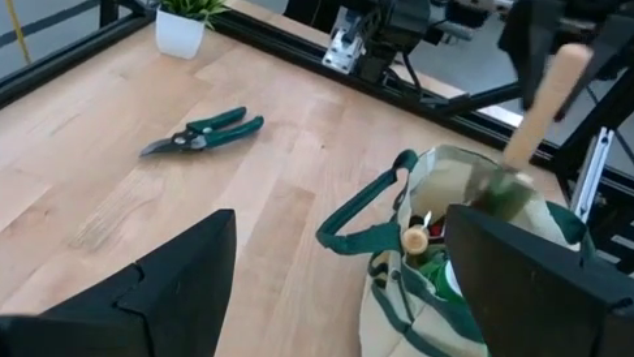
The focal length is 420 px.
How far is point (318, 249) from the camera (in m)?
0.440
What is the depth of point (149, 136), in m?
0.494
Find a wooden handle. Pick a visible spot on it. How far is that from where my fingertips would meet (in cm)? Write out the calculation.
Where the fingertips would meet: pixel (336, 221), depth ≈ 11.0 cm
Wooden handle: pixel (573, 56), depth ≈ 24.9 cm
Ahead = object depth - fingertip depth = 24.9 - 11.0 = 13.9 cm
Right of the fingertips ≈ 15.5 cm
Down from the fingertips ≈ -7.3 cm
Distance = sqrt(ahead^2 + right^2 + down^2) = sqrt(13.9^2 + 15.5^2 + (-7.3)^2) = 22.1 cm
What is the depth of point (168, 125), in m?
0.519
